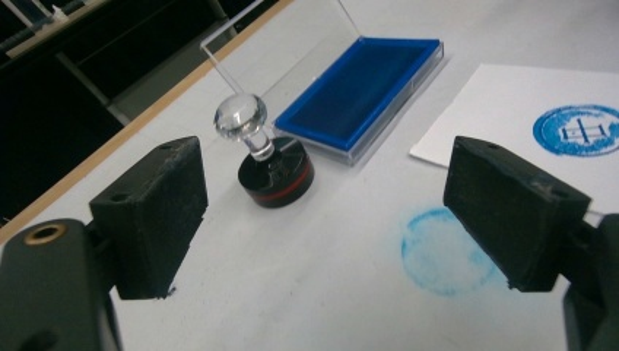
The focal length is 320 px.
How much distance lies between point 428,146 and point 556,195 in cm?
14.9

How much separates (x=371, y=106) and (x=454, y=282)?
0.456 ft

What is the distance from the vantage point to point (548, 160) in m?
0.176

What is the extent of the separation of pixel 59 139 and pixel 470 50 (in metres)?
1.710

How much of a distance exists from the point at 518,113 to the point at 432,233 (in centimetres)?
10.4

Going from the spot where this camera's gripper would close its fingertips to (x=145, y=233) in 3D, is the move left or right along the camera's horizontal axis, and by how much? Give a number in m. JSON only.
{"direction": "left", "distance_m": 0.040}

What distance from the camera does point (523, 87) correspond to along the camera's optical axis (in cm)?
21.7

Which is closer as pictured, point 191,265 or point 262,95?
point 191,265

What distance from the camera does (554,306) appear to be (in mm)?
133

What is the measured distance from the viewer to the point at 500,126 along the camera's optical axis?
20.2cm

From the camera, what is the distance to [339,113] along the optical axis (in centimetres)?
25.0

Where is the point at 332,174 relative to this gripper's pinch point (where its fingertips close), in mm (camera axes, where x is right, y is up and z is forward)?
(11, -4, 122)

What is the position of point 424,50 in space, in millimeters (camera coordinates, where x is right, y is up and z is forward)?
(95, 105, 263)

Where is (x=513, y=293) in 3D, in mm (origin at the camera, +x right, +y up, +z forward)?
(91, -53, 141)

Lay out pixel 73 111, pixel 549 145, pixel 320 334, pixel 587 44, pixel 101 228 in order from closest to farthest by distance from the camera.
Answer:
1. pixel 101 228
2. pixel 320 334
3. pixel 549 145
4. pixel 587 44
5. pixel 73 111

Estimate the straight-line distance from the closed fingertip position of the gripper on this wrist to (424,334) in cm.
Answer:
9.7

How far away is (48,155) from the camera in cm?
140.7

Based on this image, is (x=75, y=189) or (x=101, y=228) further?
(x=75, y=189)

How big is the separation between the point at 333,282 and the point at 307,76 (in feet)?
0.760

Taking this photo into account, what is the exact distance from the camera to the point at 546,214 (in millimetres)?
68

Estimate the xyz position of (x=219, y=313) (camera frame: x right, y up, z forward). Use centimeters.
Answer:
(-5.4, -8.2, 18.8)

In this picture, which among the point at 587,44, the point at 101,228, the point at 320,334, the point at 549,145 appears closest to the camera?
the point at 101,228

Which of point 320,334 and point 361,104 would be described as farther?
point 361,104

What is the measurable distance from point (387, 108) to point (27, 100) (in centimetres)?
164.3

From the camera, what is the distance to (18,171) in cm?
135.6

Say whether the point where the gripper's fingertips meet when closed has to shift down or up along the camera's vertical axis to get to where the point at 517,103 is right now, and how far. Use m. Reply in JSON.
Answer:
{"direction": "up", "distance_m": 0.044}

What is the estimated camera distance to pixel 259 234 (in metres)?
0.217
